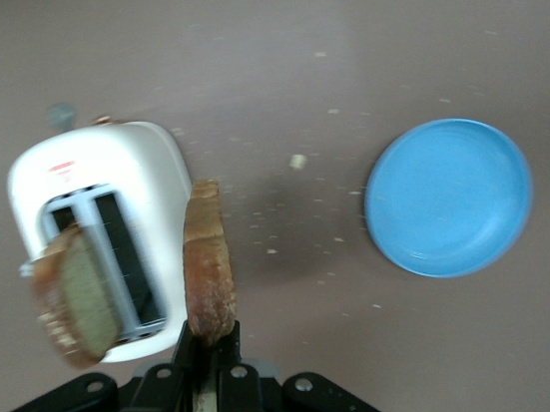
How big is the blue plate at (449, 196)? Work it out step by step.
Real span ≈ 20.2 cm
Edge pixels: (365, 198), (531, 198)
Span in the image = 531 − 365 = 166 px
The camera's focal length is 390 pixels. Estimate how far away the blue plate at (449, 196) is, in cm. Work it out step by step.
Depth = focal length × real span ÷ span in the image = 390 × 20.2 ÷ 166 = 47.5 cm
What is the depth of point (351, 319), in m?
0.53
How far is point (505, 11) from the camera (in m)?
0.45
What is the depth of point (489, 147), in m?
0.47
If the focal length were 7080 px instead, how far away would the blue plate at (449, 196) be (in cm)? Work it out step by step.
Depth = focal length × real span ÷ span in the image = 7080 × 20.2 ÷ 166 = 861.5 cm
